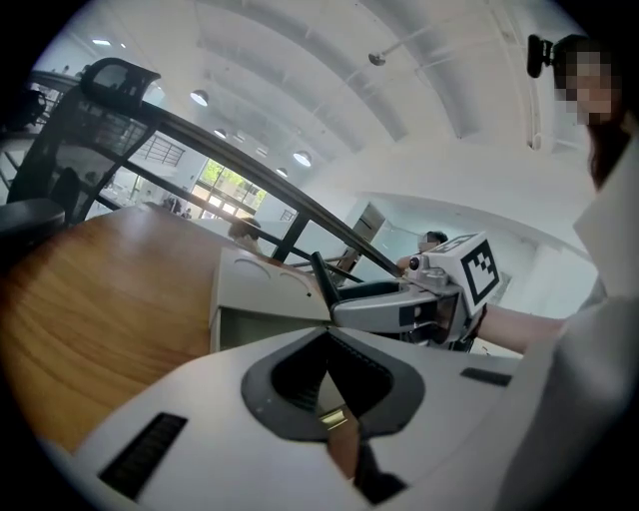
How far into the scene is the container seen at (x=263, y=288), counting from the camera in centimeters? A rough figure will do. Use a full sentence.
From the lens, the container seen at (x=263, y=288) is about 26 cm away.
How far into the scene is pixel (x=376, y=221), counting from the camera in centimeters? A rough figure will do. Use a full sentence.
From the lens, pixel (x=376, y=221) is about 410 cm away.
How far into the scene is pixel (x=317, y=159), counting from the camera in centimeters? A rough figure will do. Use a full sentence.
From the lens, pixel (x=317, y=159) is about 455 cm away.
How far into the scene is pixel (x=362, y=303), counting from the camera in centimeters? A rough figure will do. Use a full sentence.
From the lens, pixel (x=362, y=303) is about 13 cm away.
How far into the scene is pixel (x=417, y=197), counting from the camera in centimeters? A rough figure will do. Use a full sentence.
From the lens, pixel (x=417, y=197) is about 188 cm away.
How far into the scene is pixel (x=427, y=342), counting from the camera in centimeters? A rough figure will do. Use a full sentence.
From the lens, pixel (x=427, y=342) is about 12 cm away.
